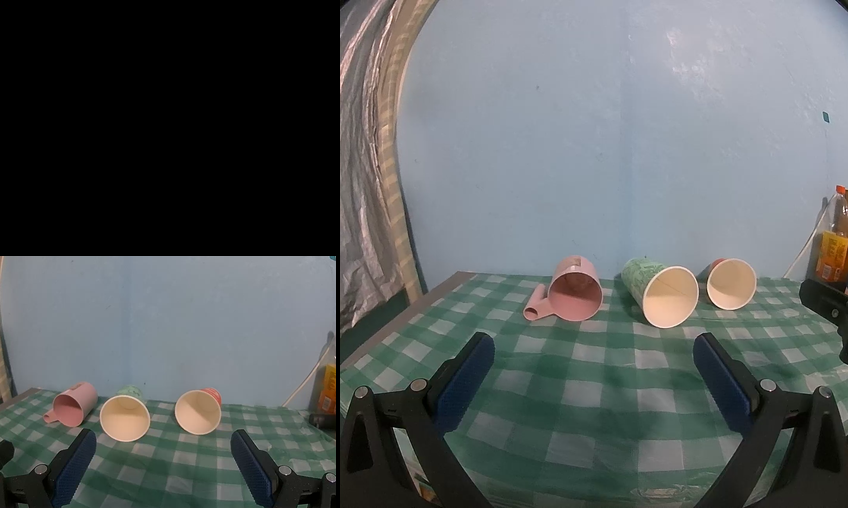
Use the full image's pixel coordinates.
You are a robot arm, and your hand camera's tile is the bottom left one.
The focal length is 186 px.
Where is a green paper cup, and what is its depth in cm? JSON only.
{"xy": [125, 417], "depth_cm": 35.5}
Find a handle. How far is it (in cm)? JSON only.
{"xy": [51, 416], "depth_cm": 33.2}
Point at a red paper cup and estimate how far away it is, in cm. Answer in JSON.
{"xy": [198, 411], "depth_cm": 39.3}
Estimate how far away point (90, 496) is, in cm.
18.6
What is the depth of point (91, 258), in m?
0.37
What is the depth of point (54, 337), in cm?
45.2
